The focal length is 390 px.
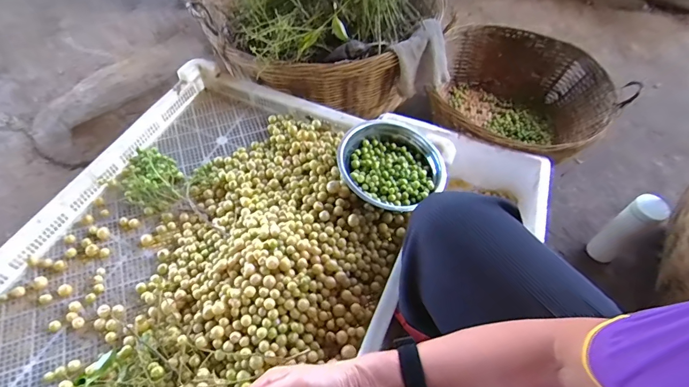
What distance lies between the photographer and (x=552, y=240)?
955mm

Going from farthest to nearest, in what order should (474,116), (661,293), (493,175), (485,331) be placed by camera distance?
(474,116), (493,175), (661,293), (485,331)

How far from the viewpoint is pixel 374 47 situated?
79.2 cm

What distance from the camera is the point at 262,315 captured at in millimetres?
526

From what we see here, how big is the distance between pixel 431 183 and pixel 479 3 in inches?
41.89

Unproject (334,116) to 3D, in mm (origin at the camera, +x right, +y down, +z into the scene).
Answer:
(-20, -152, 765)

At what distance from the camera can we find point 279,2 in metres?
0.824

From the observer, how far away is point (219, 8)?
0.960m

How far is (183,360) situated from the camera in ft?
1.708

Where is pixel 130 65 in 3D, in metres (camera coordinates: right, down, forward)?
(-0.703, -0.420, 1.278)

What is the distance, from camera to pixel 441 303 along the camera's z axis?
1.628ft

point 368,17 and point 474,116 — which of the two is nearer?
point 368,17

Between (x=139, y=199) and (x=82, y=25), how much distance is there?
1.161m

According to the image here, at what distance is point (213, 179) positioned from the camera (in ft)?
2.286

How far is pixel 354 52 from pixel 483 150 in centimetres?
39.5

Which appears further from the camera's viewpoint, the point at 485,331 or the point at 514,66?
the point at 514,66

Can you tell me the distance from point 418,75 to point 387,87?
7.8cm

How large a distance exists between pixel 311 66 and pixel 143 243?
0.439m

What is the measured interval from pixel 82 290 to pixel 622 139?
128.3cm

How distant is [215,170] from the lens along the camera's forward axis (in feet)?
2.354

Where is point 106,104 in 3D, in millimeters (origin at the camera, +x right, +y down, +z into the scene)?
(-703, -263, 1152)

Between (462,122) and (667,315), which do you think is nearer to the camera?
(667,315)

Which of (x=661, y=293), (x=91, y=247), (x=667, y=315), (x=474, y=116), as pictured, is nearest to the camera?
(x=667, y=315)
